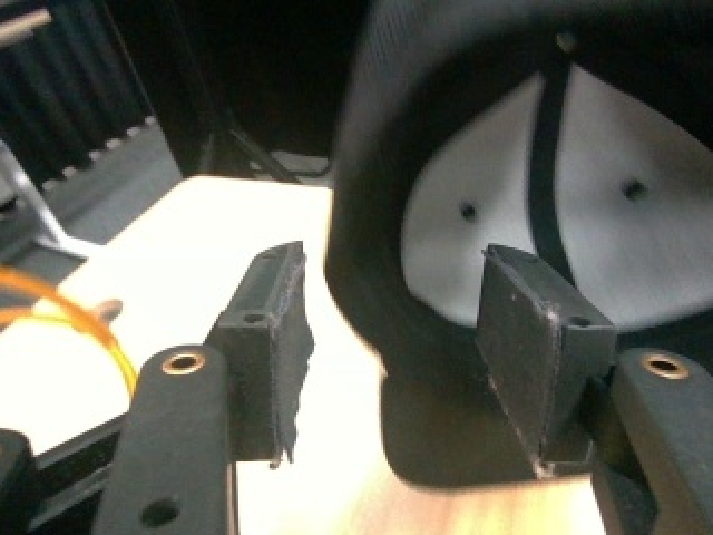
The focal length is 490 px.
Input: If you measured straight from pixel (14, 141) to pixel (45, 415) with a ruler, what would you get? Tell me briefly.
Output: Just about 81.4 in.
Input: Pixel (266, 261) is how far from the camera? Tell me briefly.
Output: Somewhere near 3.9 in.
Input: How far back from the lens is pixel (511, 348)? Tell me briefly.
Output: Estimated at 3.7 in.
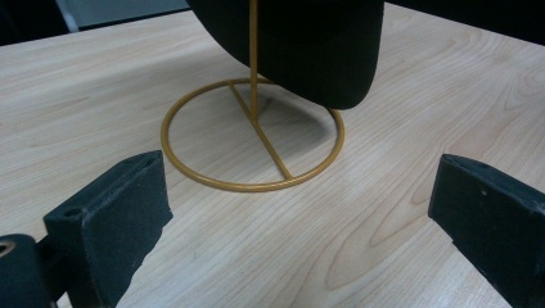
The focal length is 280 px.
Input: If you measured straight from pixel (32, 91) to pixel (321, 146) with a ruler, what would you get? Tell me briefly.
Output: Just about 11.8 in.
Input: Pixel (148, 227) is how far from the camera? Tell me briefly.
Output: Somewhere near 3.1 in.
Input: How far back from the lens is pixel (374, 94)? Tell me briefly.
Output: Estimated at 11.8 in.
